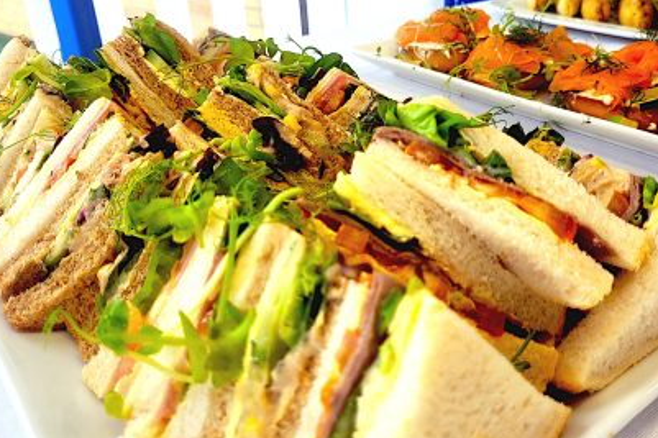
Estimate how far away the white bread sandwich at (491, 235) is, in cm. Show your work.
Opposite edges: (357, 153), (590, 308)
Actual size ≈ 13.3 cm
Apparent size = √((590 - 357)² + (308 - 153)²) = 280 px
Focal length ≈ 700 px
Depth = focal length · actual size / apparent size = 700 · 13.3 / 280 = 33.2 cm
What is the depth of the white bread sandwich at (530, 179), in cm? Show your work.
Opposite edges: (422, 98), (642, 262)
Actual size ≈ 13.9 cm
Apparent size = √((642 - 422)² + (262 - 98)²) = 274 px
Depth = focal length · actual size / apparent size = 700 · 13.9 / 274 = 35.5 cm
